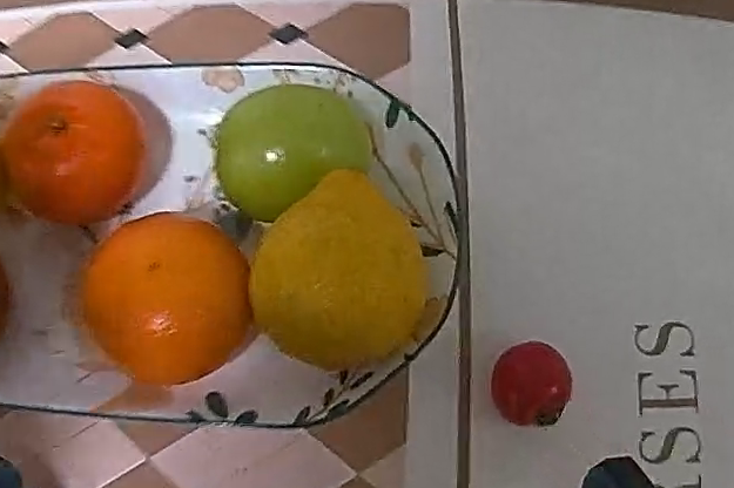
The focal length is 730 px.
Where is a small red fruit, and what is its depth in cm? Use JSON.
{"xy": [529, 384], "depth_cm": 25.4}
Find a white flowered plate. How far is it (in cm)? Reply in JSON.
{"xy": [46, 367], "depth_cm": 28.5}
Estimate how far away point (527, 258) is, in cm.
29.7
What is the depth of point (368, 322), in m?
0.236
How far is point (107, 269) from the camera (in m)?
0.252
